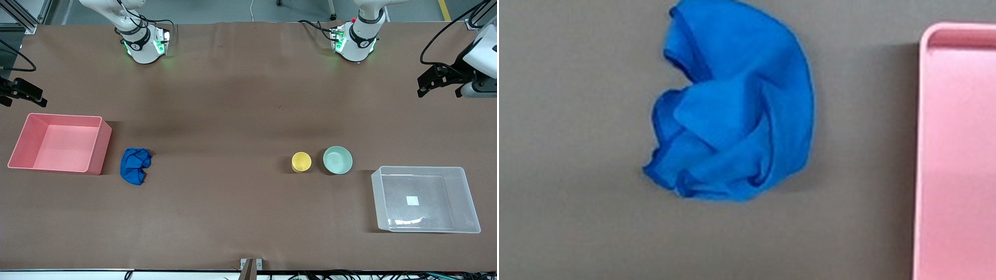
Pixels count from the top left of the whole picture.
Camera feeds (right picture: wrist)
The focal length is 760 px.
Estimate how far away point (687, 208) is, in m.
0.623
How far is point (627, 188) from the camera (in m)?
0.621
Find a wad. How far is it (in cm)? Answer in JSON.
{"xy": [732, 124], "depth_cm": 56.4}
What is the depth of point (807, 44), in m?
0.601
